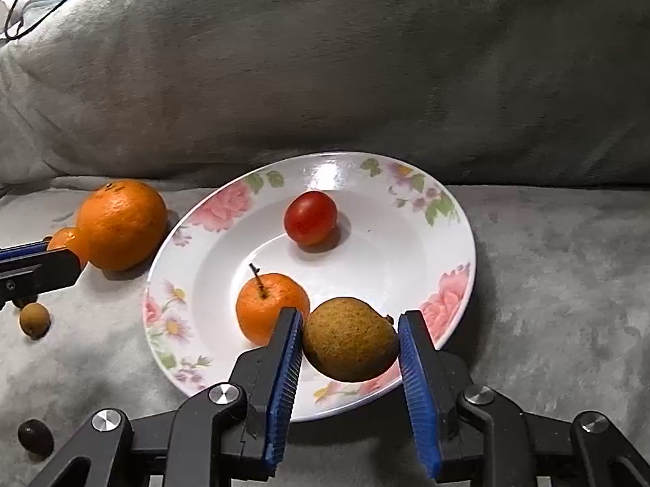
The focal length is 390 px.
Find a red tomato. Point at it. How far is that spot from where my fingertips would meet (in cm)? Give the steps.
Where the fingertips would meet: pixel (349, 329), depth ≈ 12.9 cm
Red tomato: pixel (310, 218), depth ≈ 22.5 cm
Forward = object depth − fingertip depth = 22.5 − 12.9 = 9.6 cm
Right of the fingertips ≈ -2.1 cm
Down from the fingertips ≈ -3.8 cm
Total distance = √(forward² + right² + down²) = √(9.6² + (-2.1)² + (-3.8)²) = 10.5 cm
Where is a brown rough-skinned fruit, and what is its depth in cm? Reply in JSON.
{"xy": [350, 338], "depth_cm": 10.6}
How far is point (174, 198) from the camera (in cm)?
31.3
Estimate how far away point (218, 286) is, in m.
0.220
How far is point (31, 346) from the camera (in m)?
0.214
